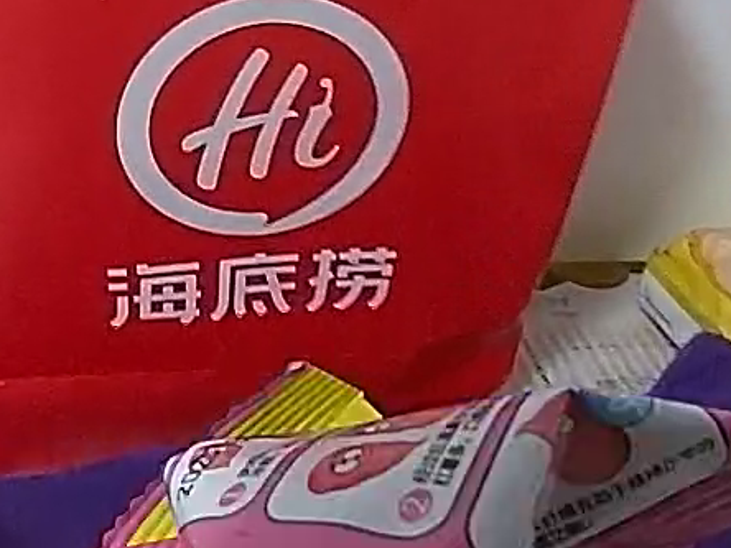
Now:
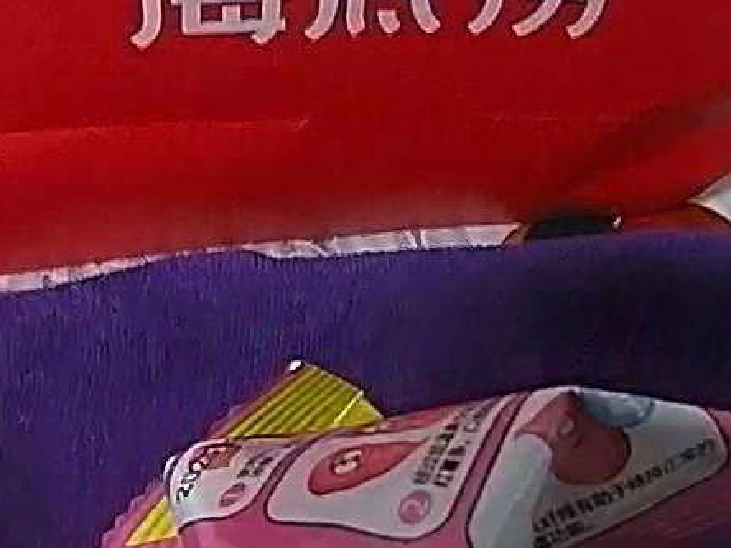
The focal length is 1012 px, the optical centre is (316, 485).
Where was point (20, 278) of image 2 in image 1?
[36, 470]
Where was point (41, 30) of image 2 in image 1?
[58, 316]
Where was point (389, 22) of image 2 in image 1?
[259, 308]
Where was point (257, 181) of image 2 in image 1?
[186, 408]
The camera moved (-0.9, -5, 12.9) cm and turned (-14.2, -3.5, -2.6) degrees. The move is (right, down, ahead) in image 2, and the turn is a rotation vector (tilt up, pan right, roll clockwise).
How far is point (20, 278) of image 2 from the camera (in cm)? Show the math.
Match in image 1: (36, 470)
Lens distortion: too large to triangulate
Depth ≈ 24.4 cm
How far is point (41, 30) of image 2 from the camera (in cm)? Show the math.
Match in image 1: (58, 316)
Lens distortion: too large to triangulate
Depth ≈ 17.3 cm
